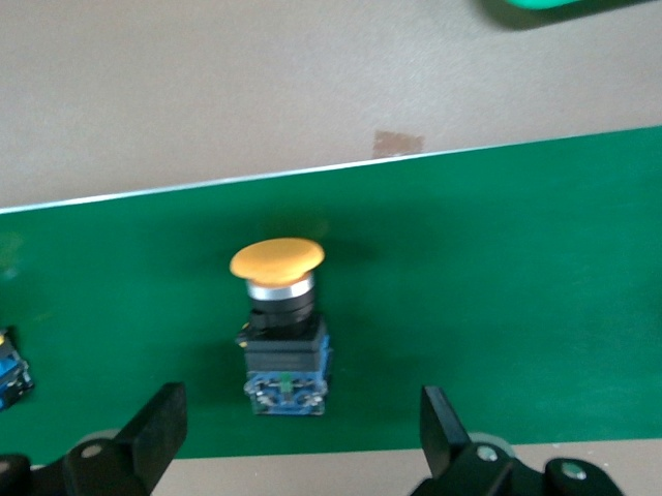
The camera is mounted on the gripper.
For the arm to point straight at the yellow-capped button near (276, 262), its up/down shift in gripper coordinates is 2.1in up.
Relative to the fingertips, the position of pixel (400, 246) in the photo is higher.
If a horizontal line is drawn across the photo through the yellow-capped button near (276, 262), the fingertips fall below it.
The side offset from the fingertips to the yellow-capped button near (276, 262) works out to 0.5in left.
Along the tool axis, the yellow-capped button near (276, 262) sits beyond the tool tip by 0.4in.
